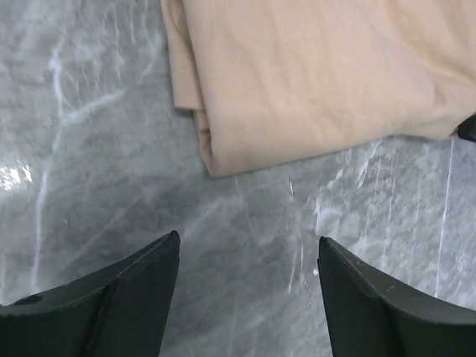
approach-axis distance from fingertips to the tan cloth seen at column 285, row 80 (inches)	2.5
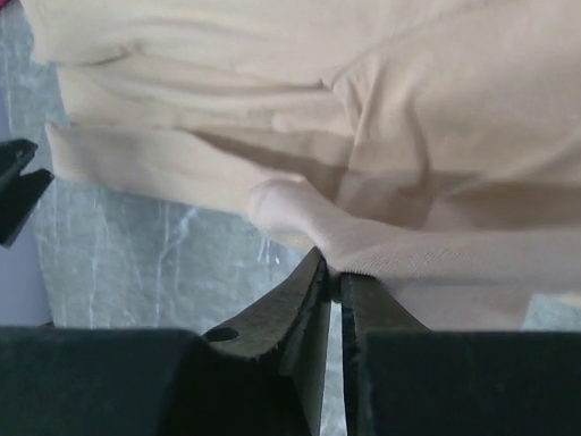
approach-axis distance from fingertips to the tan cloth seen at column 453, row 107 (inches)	4.4
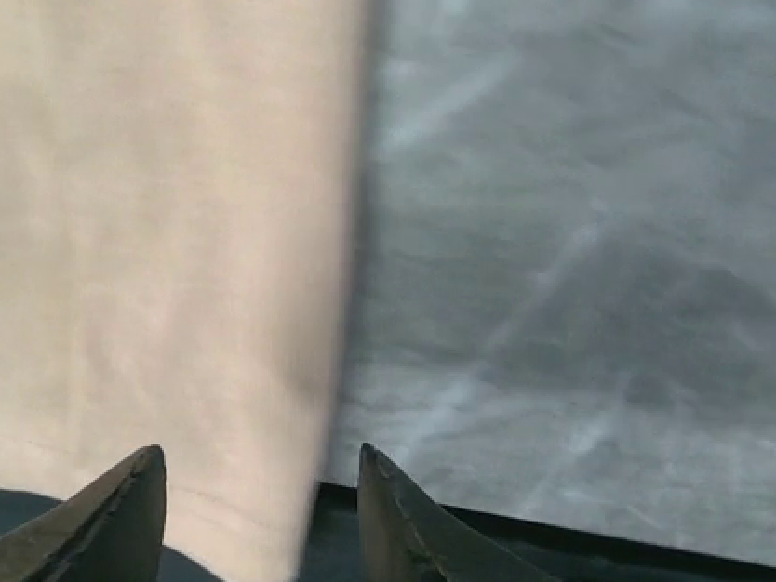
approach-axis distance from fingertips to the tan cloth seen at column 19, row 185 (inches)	2.7
